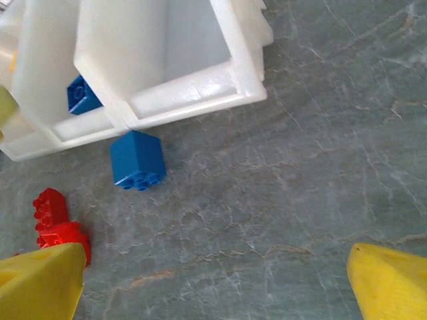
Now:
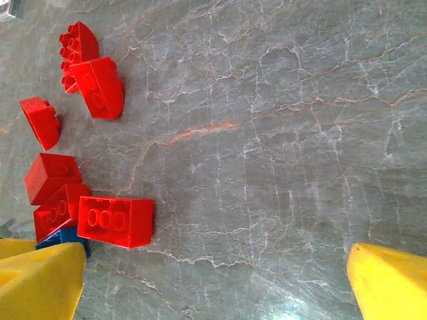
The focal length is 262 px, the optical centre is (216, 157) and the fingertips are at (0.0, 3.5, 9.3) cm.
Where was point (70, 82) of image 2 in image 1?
[43, 242]
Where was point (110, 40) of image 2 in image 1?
[74, 197]
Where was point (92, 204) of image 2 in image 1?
out of view
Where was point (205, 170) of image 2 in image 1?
[157, 312]
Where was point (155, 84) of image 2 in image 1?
[112, 237]
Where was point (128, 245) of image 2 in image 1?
out of view
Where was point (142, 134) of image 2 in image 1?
[107, 281]
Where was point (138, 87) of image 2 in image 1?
[100, 239]
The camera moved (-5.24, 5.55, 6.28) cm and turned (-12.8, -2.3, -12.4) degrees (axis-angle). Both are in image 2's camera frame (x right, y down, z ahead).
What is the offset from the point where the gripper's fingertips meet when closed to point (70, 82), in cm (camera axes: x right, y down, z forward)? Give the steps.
In image 1: (43, 242)
Lens distortion: small
Without the rotation = (43, 242) rotated by (12.8, 2.3, 12.4) degrees = (55, 145)
Parallax in y = 145 - 82 = 63 px
Pixels from centre = 145 - 157 = -12 px
Depth = (focal length × move down - pixels from centre × move ahead) / parallax = (262 × 5.55 - (-12) × 6.28) / 63 = (1454.1 - (-75.36)) / 63 = 1529.46 / 63 = 24.3 cm
Right of the camera ≈ -13.7 cm
Down from the camera ≈ -7.1 cm
Offset = (right, down, depth) - fingertips = (-13.7, -7.1, 24.3) - (0.0, 3.5, 9.3) = (-13.7, -10.6, 15.0) cm
Is that point where the fingertips would close? no
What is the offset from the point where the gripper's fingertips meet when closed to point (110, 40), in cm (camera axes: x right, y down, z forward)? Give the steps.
In image 1: (74, 197)
Lens distortion: small
Without the rotation = (74, 197) rotated by (12.8, 2.3, 12.4) degrees = (88, 109)
Parallax in y = 109 - 40 = 69 px
Pixels from centre = 109 - 157 = -48 px
Depth = (focal length × move down - pixels from centre × move ahead) / parallax = (262 × 5.55 - (-48) × 6.28) / 69 = (1454.1 - (-301.44)) / 69 = 1755.54 / 69 = 25.4 cm
Right of the camera ≈ -10.4 cm
Down from the camera ≈ -11.5 cm
Offset = (right, down, depth) - fingertips = (-10.4, -11.5, 25.4) - (0.0, 3.5, 9.3) = (-10.4, -15.0, 16.1) cm
Is that point where the fingertips would close? no
